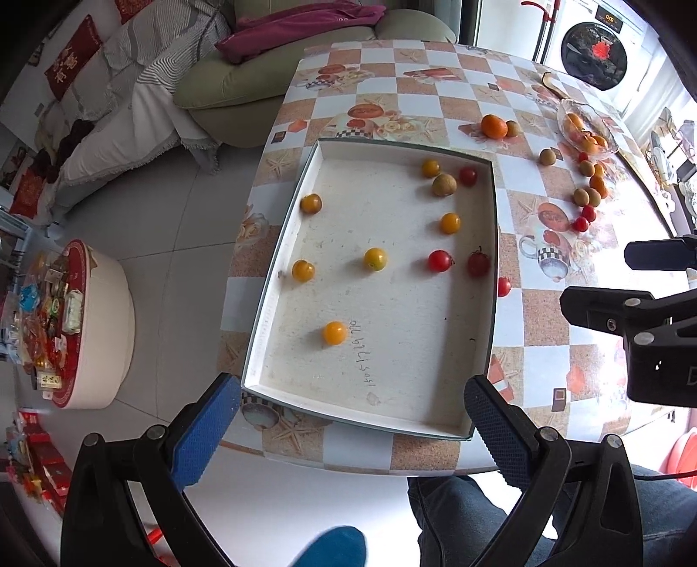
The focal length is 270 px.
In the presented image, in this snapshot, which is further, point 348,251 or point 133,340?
point 133,340

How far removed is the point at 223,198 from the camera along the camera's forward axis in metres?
1.024

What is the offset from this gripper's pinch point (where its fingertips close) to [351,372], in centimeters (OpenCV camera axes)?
(0.1, 3.4, 11.1)

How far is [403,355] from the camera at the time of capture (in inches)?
9.41

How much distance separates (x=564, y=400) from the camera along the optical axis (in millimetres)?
204

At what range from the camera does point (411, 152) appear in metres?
0.273

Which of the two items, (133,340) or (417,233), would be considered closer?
(417,233)

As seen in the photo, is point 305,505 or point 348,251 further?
point 305,505

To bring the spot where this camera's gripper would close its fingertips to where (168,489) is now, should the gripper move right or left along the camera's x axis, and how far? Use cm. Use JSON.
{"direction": "left", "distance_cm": 4.4}

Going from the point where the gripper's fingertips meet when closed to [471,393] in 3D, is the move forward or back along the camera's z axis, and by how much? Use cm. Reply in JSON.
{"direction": "back", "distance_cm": 3.1}

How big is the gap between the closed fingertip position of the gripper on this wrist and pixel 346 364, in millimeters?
116

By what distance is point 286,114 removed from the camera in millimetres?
348

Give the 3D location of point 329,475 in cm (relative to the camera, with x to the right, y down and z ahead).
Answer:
(-7.0, 58.4, 74.4)

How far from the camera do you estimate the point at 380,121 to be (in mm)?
318

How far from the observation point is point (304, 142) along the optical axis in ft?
1.066

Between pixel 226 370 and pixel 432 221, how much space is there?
0.274 m

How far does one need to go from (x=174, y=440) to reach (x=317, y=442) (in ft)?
0.659

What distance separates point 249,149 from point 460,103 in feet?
3.545

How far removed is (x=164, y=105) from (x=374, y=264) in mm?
1139

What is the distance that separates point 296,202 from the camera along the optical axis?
0.881ft

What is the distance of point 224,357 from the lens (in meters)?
0.268

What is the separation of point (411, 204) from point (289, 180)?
15.5 cm

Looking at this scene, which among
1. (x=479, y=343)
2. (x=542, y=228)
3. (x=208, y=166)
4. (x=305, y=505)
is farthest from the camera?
(x=208, y=166)

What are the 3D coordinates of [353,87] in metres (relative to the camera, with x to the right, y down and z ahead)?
(0.003, -0.351, 0.348)

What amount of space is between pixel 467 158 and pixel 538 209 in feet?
0.366

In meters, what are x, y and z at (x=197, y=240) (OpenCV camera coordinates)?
(-0.649, -0.242, 0.992)

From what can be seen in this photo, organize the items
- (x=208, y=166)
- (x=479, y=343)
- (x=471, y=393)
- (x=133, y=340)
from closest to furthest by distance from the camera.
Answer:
(x=471, y=393), (x=479, y=343), (x=133, y=340), (x=208, y=166)
